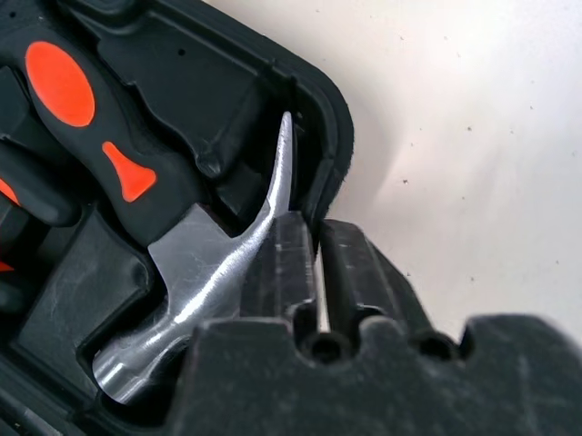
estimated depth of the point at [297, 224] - 10.4 cm.
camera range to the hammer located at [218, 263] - 11.1 cm.
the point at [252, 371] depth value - 5.7 cm.
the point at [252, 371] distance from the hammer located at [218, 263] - 5.7 cm.
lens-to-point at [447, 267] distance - 12.6 cm.
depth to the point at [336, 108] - 11.4 cm.
